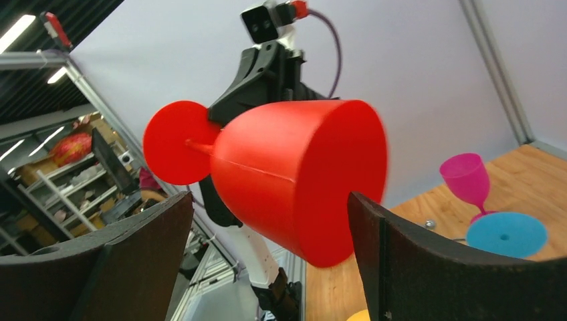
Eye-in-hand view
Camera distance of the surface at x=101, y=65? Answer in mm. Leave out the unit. 877
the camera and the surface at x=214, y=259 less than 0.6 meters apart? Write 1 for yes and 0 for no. 0
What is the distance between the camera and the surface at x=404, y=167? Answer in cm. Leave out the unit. 89.2
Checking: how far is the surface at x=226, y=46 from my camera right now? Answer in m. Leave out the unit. 0.821
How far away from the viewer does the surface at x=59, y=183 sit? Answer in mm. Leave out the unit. 3972
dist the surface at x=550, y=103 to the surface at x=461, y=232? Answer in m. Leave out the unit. 0.366
